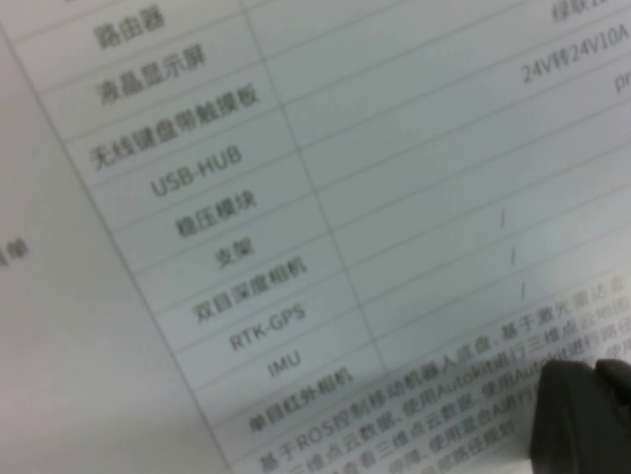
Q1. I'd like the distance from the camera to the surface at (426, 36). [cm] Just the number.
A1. 10.0

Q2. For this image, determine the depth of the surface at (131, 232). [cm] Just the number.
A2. 9.5

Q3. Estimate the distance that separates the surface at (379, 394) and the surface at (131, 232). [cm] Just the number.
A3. 4.5

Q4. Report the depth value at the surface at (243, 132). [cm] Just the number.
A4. 9.6

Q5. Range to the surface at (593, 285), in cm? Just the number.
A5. 11.5

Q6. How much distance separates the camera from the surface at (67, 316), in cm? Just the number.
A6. 9.5

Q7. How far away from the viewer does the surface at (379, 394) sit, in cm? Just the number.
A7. 10.9

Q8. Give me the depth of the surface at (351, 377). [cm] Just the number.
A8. 10.7

